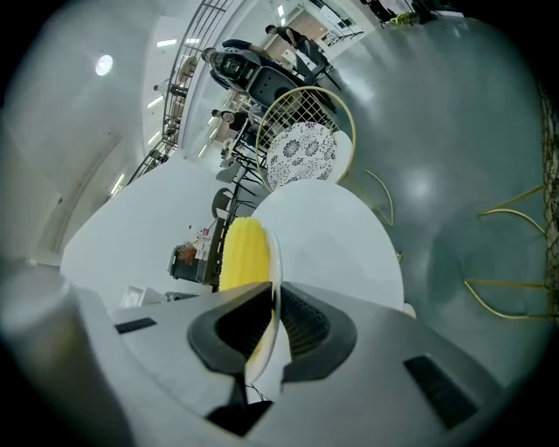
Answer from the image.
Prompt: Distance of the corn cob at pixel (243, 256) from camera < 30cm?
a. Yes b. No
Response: a. Yes

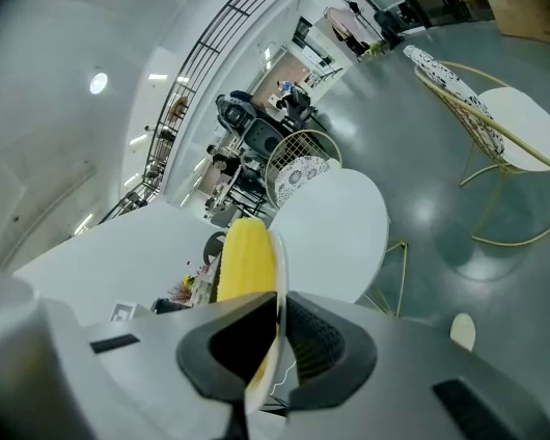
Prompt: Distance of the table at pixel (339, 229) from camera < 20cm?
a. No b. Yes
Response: a. No

